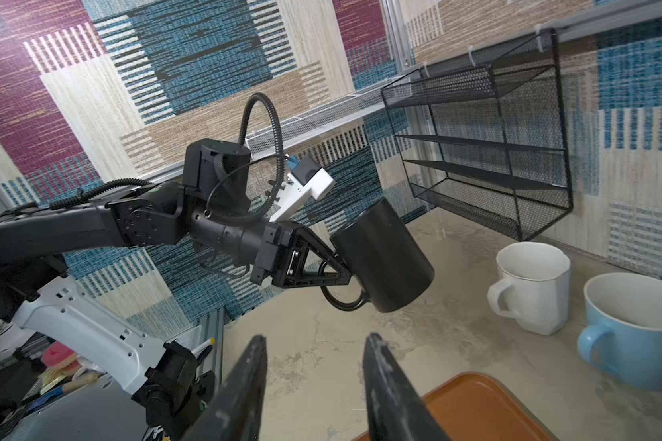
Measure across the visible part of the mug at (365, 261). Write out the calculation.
Real size ≈ 9.9 cm
Edges: (343, 228), (397, 309)
Apparent size = √((397 - 343)² + (309 - 228)²) = 97 px
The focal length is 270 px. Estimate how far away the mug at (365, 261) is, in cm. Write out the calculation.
Depth = focal length × real size / apparent size = 270 × 9.9 / 97 = 27.6 cm
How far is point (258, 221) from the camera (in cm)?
32.7
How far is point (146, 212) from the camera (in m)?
0.304
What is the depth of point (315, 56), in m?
0.715
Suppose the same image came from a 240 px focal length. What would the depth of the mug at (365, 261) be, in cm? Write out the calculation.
Depth = focal length × real size / apparent size = 240 × 9.9 / 97 = 24.5 cm
